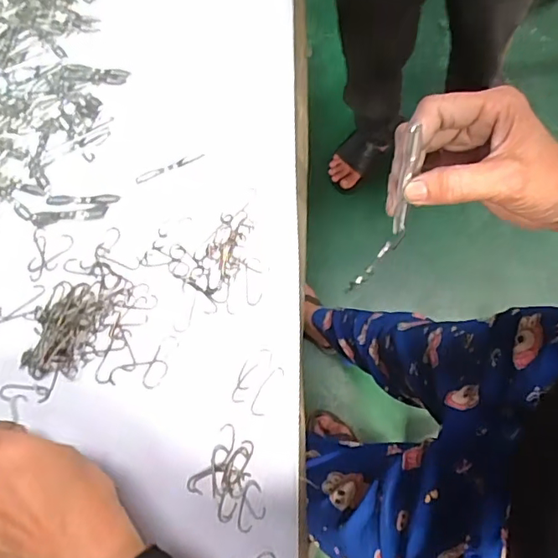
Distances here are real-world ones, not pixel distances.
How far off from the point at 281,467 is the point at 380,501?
15.9 cm

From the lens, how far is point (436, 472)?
0.500m

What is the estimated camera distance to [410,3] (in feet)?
2.549

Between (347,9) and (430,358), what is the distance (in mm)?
579

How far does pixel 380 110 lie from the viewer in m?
1.072

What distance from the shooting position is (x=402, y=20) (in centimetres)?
81.9

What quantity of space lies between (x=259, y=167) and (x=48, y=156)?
0.672 feet

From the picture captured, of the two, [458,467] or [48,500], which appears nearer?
[48,500]

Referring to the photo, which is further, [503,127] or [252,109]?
[252,109]

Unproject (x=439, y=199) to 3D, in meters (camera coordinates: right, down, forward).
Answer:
(0.084, -0.042, 0.256)

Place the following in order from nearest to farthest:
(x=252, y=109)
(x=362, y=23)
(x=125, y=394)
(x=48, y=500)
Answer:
1. (x=48, y=500)
2. (x=125, y=394)
3. (x=252, y=109)
4. (x=362, y=23)

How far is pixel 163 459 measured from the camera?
430 mm

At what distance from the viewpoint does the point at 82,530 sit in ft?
1.069

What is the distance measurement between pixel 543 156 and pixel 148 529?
0.380 meters

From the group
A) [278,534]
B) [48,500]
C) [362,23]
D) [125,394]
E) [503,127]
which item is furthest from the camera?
[362,23]

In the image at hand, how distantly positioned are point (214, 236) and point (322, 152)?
97.2 centimetres

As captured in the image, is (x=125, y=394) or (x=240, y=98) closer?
(x=125, y=394)

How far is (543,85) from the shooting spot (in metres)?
1.285

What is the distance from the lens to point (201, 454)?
1.397 feet

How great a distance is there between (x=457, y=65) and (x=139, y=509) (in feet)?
3.151

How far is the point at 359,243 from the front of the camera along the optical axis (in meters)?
1.290

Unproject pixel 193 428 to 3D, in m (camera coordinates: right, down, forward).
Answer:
(-0.064, 0.117, 0.433)

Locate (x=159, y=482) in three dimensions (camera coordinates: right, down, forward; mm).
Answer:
(-88, 154, 425)
